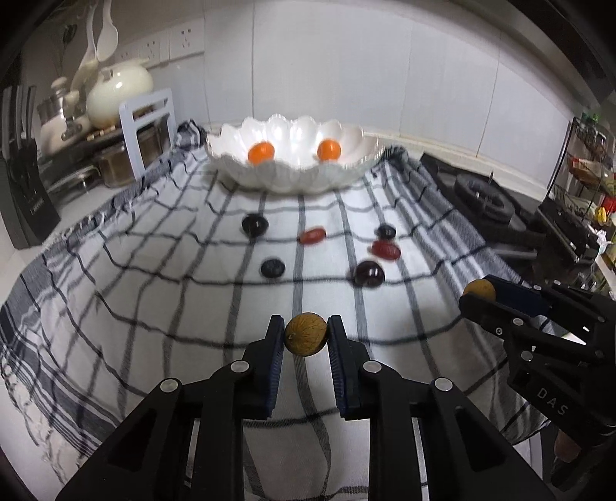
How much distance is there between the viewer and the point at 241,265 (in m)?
0.227

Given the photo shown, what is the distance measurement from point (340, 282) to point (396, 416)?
0.170 metres

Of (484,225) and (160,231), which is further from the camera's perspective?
(160,231)

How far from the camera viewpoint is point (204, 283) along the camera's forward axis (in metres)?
0.207

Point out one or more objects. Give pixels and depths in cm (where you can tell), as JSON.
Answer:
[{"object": "round tan fruit", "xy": [305, 333], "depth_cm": 10.6}, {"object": "wire shelf", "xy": [585, 170]}, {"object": "white scalloped bowl", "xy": [295, 177], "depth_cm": 26.5}, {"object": "checked cloth", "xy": [154, 301], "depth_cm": 18.8}]

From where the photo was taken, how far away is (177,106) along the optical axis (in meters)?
0.405

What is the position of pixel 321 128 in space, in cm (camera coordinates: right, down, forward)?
(3.3, -27.7, 43.5)

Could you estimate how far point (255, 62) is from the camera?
0.354 m

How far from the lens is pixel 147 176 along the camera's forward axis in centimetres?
32.4

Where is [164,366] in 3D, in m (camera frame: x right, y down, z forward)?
(-0.108, 0.080, 0.146)

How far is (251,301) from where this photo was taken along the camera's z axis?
7.81 inches

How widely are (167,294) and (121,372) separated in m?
0.088

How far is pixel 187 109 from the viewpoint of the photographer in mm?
414

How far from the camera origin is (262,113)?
444 mm

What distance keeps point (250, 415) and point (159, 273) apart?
0.204 m

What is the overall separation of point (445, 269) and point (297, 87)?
17.76 inches

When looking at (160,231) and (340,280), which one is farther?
(160,231)

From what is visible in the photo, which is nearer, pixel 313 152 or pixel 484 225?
pixel 484 225
